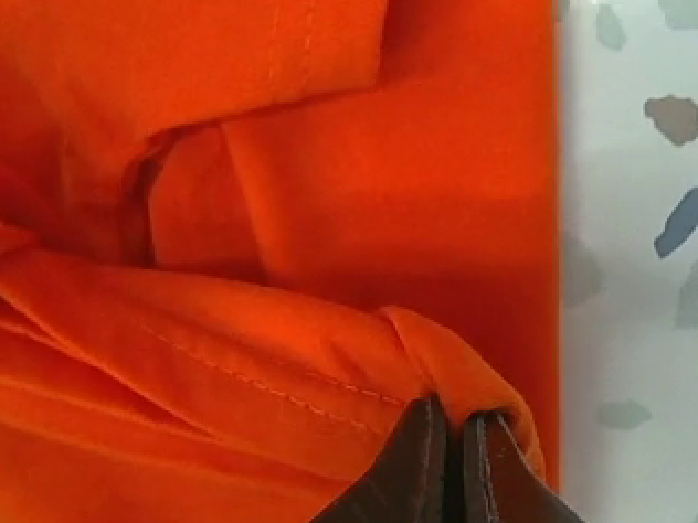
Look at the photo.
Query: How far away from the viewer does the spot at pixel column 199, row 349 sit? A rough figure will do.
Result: Around 17 centimetres
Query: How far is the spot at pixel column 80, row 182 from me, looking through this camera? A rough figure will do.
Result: Around 20 centimetres
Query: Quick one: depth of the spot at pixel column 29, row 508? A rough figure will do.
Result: Around 20 centimetres
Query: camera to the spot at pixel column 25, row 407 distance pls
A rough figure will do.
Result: Around 19 centimetres
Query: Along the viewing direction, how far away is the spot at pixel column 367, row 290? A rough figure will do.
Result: Around 18 centimetres
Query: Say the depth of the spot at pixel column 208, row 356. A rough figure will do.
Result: Around 17 centimetres
